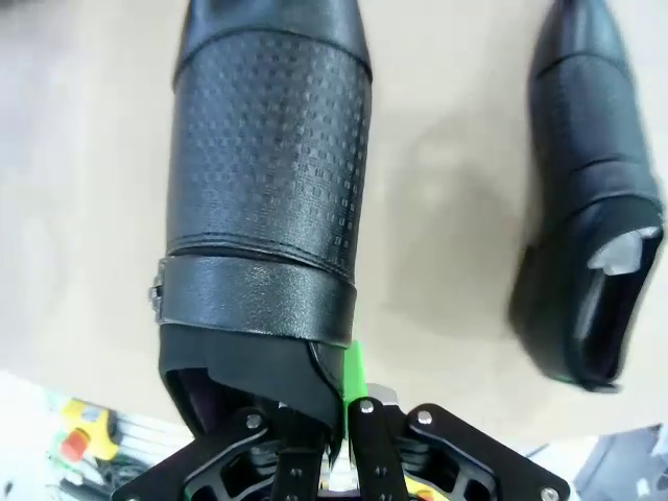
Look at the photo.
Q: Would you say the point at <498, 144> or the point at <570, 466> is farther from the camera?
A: point at <570, 466>
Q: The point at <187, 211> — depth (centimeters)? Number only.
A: 9.9
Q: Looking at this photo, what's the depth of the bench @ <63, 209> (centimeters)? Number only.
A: 24.8
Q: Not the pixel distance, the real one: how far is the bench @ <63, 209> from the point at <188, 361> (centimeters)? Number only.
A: 24.1
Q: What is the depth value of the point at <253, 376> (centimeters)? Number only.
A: 9.8
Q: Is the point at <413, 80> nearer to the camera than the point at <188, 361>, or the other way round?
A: point at <188, 361>
